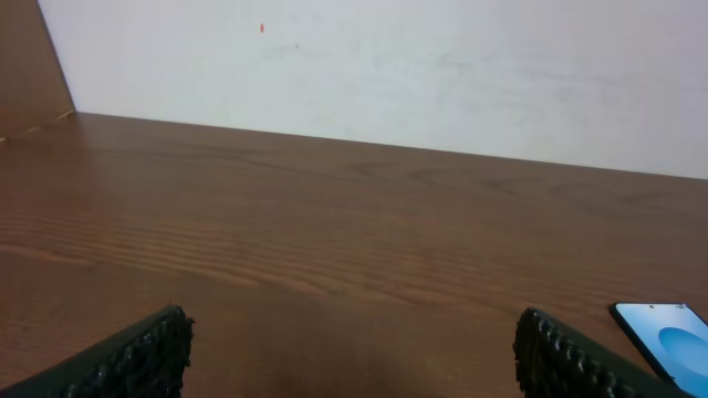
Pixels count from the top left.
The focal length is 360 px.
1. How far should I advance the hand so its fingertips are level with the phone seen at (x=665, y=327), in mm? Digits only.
158
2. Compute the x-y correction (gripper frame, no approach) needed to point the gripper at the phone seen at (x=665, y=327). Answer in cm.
right: 26.9, then down: 16.4
